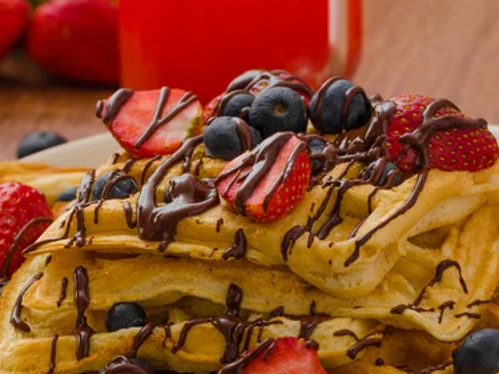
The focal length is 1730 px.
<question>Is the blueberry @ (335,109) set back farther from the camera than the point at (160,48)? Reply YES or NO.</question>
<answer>NO.</answer>
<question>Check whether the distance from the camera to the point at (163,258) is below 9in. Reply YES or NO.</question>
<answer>NO.</answer>
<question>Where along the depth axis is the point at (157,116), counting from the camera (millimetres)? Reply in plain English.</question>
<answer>From the viewpoint of this photo, the point at (157,116) is 455mm away.</answer>
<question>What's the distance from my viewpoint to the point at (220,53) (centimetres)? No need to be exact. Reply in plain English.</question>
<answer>The estimated depth of the point at (220,53) from the camera is 59cm.</answer>
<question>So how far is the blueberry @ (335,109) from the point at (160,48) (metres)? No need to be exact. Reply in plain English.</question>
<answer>The blueberry @ (335,109) and the point at (160,48) are 0.18m apart.</answer>
